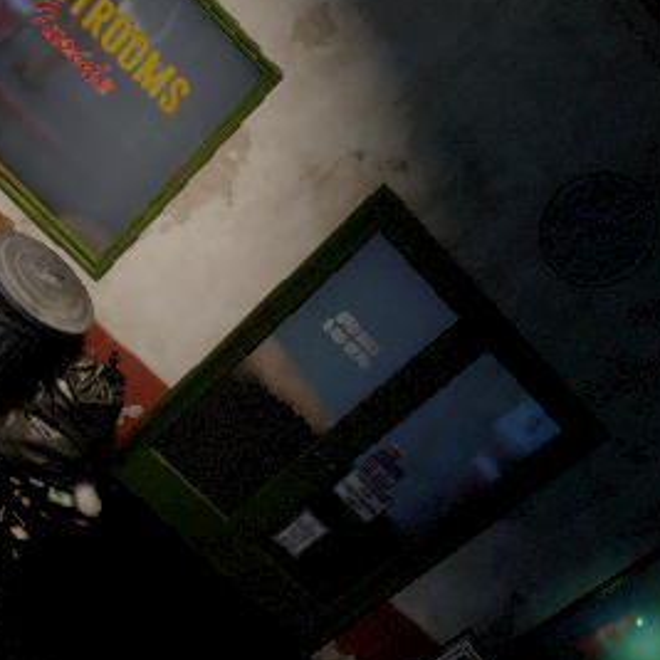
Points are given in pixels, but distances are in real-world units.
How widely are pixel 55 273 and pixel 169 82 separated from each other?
1178mm

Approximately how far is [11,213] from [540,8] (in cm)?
304

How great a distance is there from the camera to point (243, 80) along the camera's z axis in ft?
14.2

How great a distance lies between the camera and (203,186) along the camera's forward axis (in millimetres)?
4461

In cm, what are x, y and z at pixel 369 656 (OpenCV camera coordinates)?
(27, 225, 519)

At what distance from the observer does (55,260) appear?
449 centimetres

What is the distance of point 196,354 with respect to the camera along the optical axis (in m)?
4.74

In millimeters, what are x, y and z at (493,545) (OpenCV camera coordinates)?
(1024, 1370, 4836)

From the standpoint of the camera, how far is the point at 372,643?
16.9 feet

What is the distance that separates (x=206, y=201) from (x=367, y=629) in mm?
2937

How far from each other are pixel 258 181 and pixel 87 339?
4.68 feet

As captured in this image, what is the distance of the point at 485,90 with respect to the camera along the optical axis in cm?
415

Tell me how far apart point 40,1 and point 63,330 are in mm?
1721

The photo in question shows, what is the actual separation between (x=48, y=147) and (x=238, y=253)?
121 cm

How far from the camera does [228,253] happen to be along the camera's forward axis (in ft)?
14.9

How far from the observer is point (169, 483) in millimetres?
5088

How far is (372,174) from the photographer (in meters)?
4.33

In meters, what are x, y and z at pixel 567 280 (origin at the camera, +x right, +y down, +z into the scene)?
(1.28, -0.24, 4.30)
